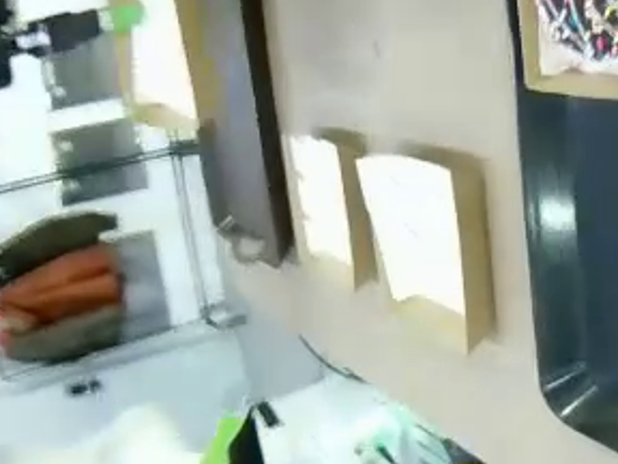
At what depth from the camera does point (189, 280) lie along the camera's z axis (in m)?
4.667

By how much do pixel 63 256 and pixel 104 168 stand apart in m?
0.546

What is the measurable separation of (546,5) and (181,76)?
0.320 meters

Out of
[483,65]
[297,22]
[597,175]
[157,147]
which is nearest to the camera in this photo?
[597,175]

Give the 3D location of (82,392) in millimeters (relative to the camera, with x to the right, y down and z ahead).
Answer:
(-1378, 944, 4501)

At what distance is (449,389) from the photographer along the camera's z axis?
2.199 ft

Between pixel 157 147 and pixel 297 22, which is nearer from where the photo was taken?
pixel 297 22

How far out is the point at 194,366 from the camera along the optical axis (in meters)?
4.731

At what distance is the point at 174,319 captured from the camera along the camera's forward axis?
4.659m

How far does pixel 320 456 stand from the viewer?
3.639ft

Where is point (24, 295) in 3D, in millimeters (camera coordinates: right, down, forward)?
(-1583, 347, 4125)

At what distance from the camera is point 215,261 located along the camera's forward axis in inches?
184.66

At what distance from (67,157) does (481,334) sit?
4.023m

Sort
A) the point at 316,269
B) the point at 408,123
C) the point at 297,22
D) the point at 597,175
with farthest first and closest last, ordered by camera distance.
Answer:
1. the point at 316,269
2. the point at 297,22
3. the point at 408,123
4. the point at 597,175

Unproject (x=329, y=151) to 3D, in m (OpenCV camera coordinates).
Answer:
(0.018, -0.076, 0.735)

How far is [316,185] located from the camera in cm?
79.4

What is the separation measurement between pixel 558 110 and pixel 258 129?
1.789 ft

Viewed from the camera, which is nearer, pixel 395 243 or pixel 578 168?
pixel 578 168

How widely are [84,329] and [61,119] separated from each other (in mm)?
1170

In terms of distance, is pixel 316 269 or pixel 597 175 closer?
pixel 597 175

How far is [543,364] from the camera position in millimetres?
487

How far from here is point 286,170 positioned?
2.966 ft

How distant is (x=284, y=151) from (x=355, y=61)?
0.230 metres
